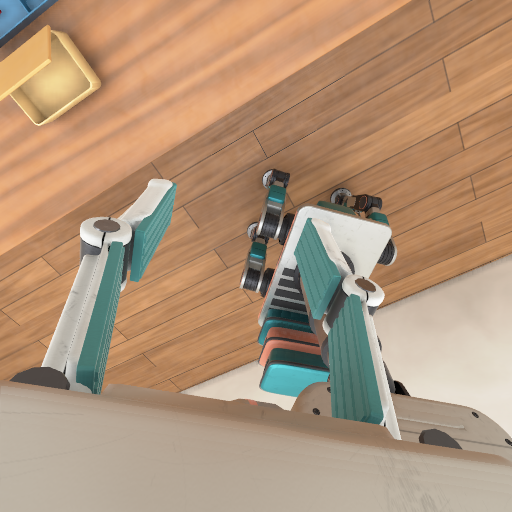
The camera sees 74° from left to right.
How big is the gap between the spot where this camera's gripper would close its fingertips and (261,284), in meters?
1.017

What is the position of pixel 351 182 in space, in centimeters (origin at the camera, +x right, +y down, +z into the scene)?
(42.9, -33.0, 151.4)

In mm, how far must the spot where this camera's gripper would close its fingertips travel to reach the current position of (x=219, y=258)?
1535

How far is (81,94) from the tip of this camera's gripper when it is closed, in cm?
59.5

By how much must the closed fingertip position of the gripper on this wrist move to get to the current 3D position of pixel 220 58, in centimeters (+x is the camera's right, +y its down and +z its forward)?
(-5.6, -35.3, 44.9)

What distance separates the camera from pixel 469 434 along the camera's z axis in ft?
1.836

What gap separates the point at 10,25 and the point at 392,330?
5.887ft

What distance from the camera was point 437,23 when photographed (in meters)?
1.220

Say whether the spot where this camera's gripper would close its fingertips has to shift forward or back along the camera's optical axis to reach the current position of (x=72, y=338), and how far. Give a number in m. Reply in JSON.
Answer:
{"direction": "back", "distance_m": 0.089}

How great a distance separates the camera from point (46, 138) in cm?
68.4

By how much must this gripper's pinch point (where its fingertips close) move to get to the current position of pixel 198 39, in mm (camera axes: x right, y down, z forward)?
(-94, -378, 433)

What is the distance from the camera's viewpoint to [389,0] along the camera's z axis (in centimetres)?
58.4

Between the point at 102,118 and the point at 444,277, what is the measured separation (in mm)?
1767

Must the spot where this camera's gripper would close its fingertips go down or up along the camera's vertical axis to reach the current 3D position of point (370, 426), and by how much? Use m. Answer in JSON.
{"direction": "down", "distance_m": 0.044}

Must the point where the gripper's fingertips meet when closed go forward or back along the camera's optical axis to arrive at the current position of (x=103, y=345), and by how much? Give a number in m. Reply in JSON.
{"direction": "back", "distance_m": 0.092}

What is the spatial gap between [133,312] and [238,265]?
2.155 ft

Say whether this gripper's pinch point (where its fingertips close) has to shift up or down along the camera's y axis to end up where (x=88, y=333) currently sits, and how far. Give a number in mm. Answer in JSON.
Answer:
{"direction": "down", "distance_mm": 29}

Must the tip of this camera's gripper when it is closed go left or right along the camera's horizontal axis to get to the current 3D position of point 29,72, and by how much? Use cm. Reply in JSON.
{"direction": "left", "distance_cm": 33.3}

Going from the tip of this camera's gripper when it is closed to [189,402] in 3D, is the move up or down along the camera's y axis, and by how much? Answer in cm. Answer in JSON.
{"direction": "down", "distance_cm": 3.6}

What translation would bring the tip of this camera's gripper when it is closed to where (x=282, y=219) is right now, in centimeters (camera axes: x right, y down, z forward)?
(9.4, -10.5, 90.1)
